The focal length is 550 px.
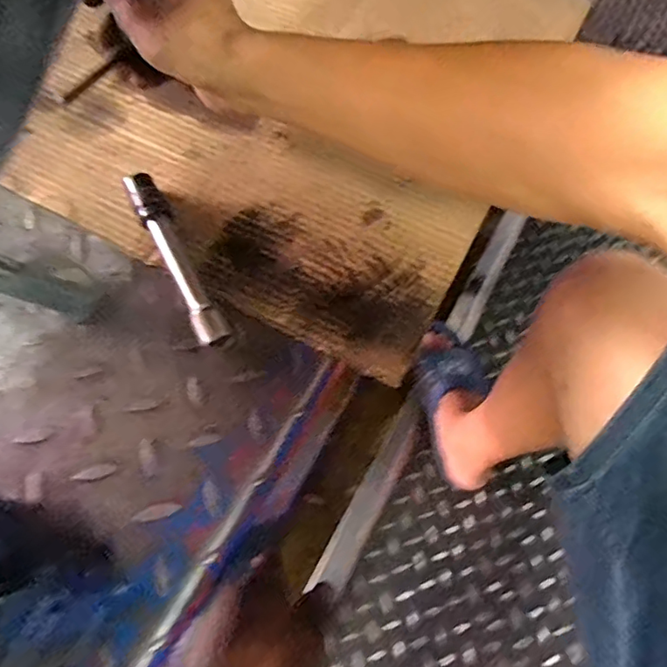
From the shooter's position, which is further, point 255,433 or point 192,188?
point 192,188

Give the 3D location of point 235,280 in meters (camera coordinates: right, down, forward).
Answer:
(-0.068, -0.037, 0.382)

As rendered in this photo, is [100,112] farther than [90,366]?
Yes

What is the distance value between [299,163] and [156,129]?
121 mm

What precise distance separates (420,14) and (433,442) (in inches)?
25.29

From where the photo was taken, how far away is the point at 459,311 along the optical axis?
1045 millimetres

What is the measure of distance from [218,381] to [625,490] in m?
0.33

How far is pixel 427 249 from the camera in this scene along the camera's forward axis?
393 mm

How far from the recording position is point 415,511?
882mm

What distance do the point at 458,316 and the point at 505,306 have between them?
0.09 metres

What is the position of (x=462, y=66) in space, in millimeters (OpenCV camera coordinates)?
(65, -136, 274)

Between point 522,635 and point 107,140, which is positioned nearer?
point 107,140

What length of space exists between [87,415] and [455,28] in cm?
43.7

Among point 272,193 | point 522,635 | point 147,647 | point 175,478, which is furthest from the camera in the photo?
point 522,635

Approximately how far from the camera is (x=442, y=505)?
890 millimetres

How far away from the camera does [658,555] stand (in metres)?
0.41

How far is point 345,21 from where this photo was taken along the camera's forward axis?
0.48 meters

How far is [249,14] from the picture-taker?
0.48 metres

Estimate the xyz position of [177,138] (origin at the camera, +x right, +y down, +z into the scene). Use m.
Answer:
(-0.124, -0.156, 0.435)

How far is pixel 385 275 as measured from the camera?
38.5 cm

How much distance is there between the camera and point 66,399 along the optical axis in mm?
352

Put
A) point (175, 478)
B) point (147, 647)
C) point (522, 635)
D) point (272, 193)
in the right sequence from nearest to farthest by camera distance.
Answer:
point (147, 647)
point (175, 478)
point (272, 193)
point (522, 635)

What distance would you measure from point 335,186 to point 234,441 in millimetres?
203
